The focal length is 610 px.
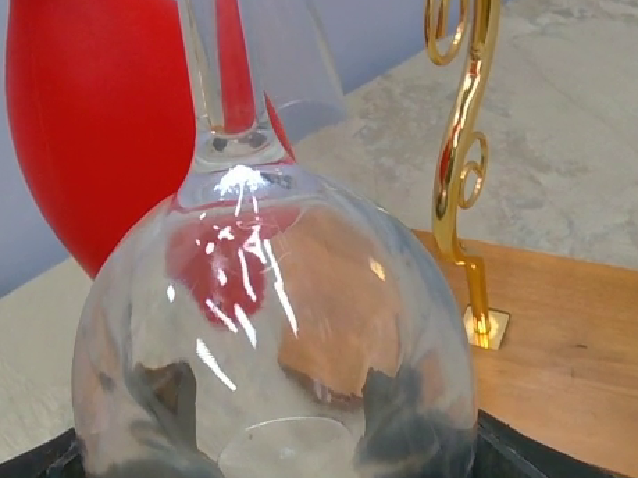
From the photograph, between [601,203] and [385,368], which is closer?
[385,368]

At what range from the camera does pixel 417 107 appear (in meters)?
0.513

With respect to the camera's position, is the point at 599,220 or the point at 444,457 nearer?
the point at 444,457

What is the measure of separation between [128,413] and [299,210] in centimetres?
3.9

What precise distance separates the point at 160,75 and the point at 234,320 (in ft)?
0.290

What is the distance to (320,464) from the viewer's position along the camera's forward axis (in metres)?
0.086

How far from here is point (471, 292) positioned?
316 millimetres

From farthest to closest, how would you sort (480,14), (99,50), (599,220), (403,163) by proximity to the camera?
(403,163) → (599,220) → (480,14) → (99,50)

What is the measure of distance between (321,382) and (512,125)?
427 millimetres

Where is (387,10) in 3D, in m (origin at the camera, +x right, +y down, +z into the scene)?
(0.059, -0.201, 0.550)

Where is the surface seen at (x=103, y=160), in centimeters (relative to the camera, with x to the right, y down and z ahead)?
(-5.5, -2.0, 15.3)

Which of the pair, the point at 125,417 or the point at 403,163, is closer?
the point at 125,417

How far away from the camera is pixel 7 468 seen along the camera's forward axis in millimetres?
88

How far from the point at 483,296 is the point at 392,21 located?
0.327m

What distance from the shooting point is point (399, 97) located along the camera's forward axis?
1.726 feet

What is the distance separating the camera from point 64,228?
17.1 cm

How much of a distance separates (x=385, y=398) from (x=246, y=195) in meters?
0.036

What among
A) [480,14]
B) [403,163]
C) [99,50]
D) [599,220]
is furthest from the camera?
[403,163]

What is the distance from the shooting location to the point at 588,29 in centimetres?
51.8

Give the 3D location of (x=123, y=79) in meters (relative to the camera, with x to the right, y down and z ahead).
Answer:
(-0.047, -0.038, 0.147)

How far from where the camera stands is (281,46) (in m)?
0.516

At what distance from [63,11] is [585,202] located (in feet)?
1.178

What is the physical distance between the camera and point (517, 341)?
0.337m
